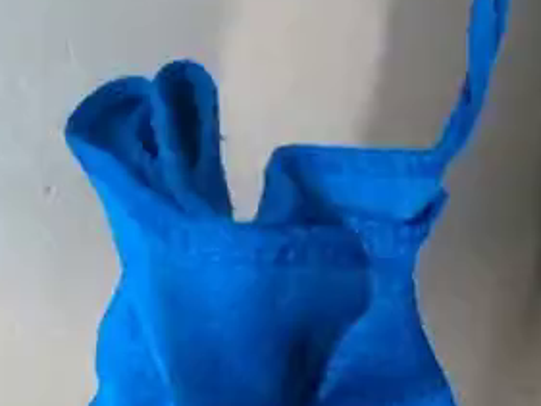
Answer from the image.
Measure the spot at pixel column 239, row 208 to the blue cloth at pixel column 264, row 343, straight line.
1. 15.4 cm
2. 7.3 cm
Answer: 1
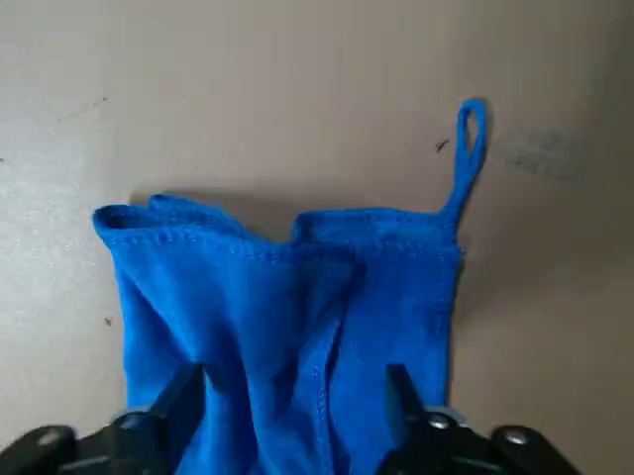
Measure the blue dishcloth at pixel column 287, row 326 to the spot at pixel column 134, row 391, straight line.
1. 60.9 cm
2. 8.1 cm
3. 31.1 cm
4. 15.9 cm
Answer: 2
